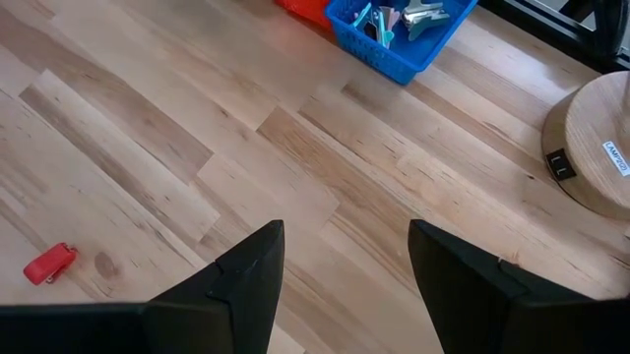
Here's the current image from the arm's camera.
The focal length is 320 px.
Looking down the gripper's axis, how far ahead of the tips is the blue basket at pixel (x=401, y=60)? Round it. 8 inches
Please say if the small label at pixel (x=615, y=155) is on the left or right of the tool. Right
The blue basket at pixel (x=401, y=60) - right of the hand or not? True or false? True
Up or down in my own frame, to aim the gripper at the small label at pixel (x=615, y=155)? Down
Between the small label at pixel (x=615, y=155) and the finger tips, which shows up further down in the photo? The finger tips
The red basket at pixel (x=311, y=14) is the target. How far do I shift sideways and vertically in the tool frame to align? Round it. Left 1 inch, then up 4 inches
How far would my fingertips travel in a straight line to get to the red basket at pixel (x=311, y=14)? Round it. 12 inches
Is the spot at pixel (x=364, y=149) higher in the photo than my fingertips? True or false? True
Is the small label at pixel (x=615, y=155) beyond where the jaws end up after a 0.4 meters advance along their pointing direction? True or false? False
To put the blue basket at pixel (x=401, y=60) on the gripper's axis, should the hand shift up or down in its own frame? Up
